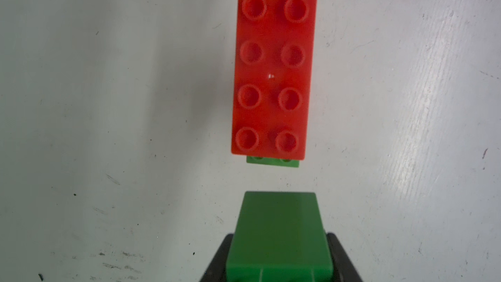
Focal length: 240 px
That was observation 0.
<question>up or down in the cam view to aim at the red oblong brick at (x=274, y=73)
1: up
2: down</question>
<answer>1: up</answer>
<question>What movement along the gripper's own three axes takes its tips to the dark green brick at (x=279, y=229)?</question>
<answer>0.001 m to the left, 0.013 m up, 0.003 m back</answer>
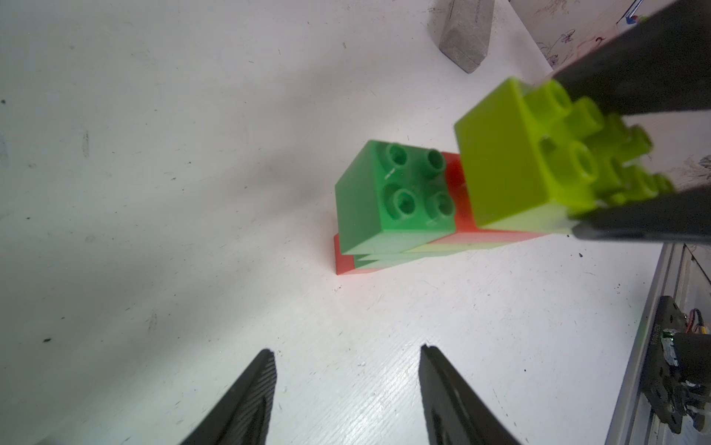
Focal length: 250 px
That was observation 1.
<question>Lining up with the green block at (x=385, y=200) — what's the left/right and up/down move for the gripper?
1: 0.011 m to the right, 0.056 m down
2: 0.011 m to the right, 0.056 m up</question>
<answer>2: 0.011 m to the right, 0.056 m up</answer>
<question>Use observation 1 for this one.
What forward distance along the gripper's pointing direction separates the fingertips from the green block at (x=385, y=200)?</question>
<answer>0.014 m</answer>
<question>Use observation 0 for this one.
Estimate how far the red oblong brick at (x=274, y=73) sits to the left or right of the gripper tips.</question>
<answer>0.003 m to the left</answer>
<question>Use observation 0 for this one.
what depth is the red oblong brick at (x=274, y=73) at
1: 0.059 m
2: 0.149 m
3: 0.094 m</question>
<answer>3: 0.094 m</answer>
